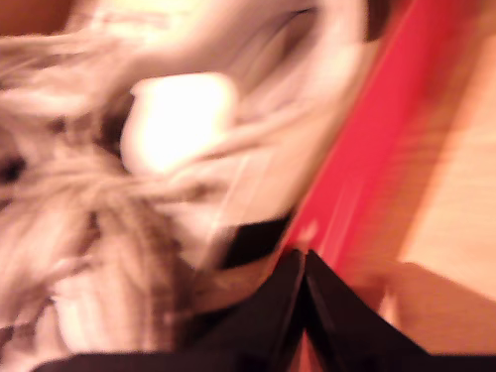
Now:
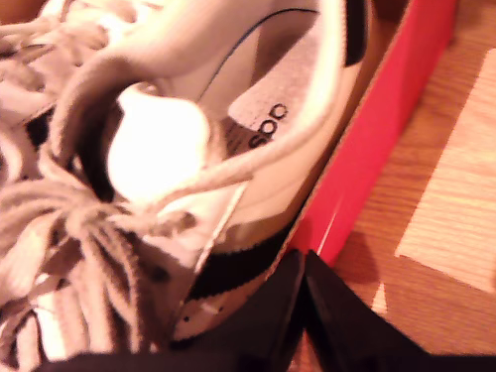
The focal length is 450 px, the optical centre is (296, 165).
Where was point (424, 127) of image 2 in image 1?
[427, 117]
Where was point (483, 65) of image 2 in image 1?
[484, 53]
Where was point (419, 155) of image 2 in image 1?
[424, 144]
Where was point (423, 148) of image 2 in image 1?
[427, 137]
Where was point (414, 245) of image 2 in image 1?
[424, 234]
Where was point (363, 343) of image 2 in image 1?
on the gripper
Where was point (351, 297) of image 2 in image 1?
on the gripper
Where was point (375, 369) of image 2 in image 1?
on the gripper
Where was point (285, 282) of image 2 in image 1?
on the gripper
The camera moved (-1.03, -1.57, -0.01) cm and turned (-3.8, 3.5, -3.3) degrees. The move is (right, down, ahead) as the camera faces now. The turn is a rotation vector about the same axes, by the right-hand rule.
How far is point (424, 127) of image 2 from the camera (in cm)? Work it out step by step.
Same point in image 1: (427, 117)
Lens distortion: small
Corrected for the turn = (427, 117) rotated by (3.8, -3.5, 3.3) degrees = (402, 94)
Parallax in y = 94 - 127 = -33 px
Pixels from centre = 94 - 165 = -71 px
Depth = (focal length * move down - pixels from centre * move ahead) / parallax = (450 * (-1.57) - (-71) * (-0.01)) / (-33) = (-706.5 - 0.71) / (-33) = -707.21 / (-33) = 21.4 cm
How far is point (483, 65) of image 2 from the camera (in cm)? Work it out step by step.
Same point in image 1: (484, 53)
Lens distortion: small
Corrected for the turn = (484, 53) rotated by (3.8, -3.5, 3.3) degrees = (462, 34)
Parallax in y = 34 - 65 = -31 px
Pixels from centre = 34 - 165 = -131 px
Depth = (focal length * move down - pixels from centre * move ahead) / parallax = (450 * (-1.57) - (-131) * (-0.01)) / (-31) = (-706.5 - 1.31) / (-31) = -707.81 / (-31) = 22.8 cm
